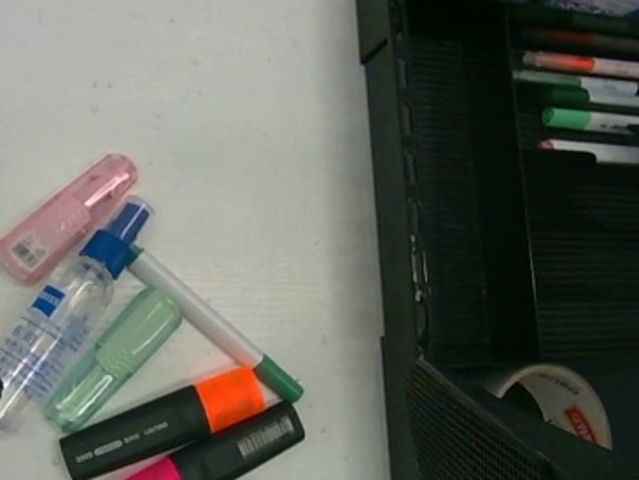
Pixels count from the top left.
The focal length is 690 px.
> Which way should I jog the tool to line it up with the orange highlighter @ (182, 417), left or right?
left
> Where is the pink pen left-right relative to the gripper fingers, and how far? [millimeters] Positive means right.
-68
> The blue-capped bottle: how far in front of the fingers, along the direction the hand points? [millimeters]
117
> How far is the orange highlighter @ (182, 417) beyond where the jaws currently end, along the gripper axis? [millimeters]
103
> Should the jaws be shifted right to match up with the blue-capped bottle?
no
